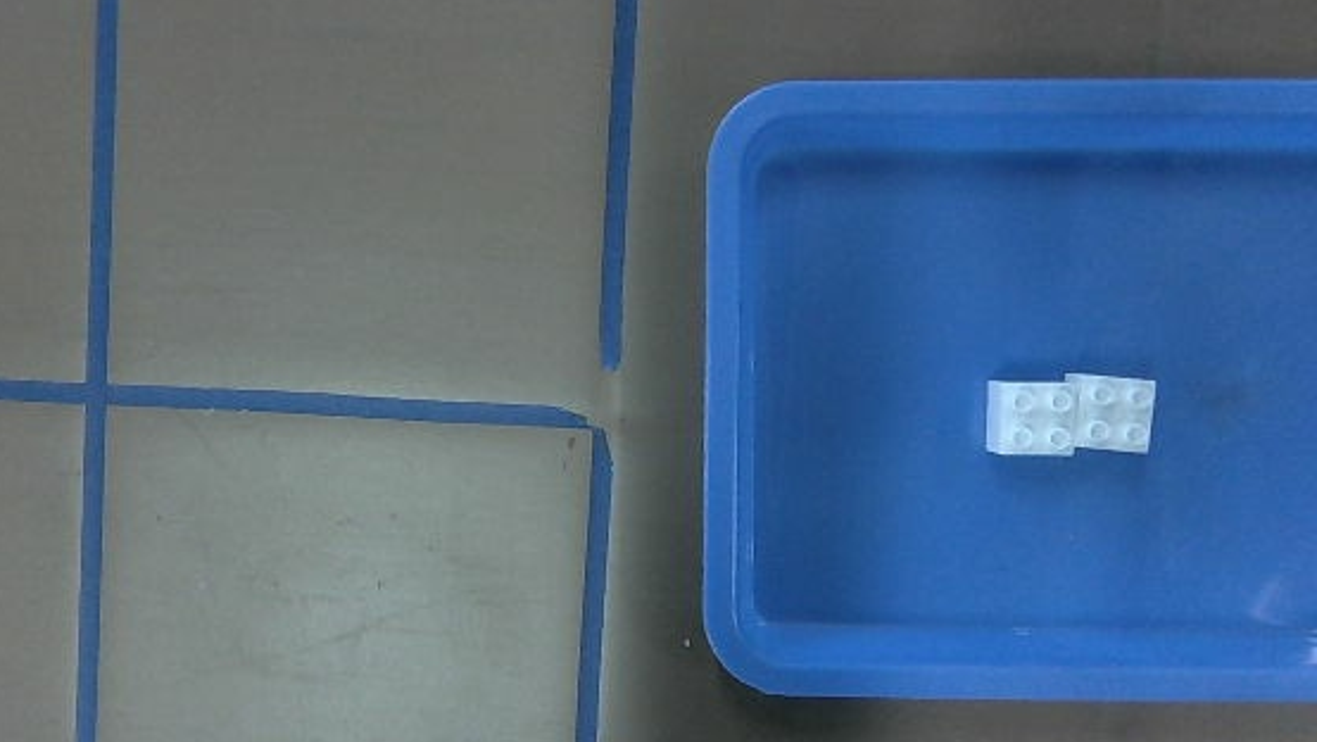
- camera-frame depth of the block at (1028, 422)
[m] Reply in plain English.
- Seen from the camera, the block at (1028, 422) lies at a depth of 0.482 m.
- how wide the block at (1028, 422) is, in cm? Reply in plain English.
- Measured across, the block at (1028, 422) comes to 3.6 cm.
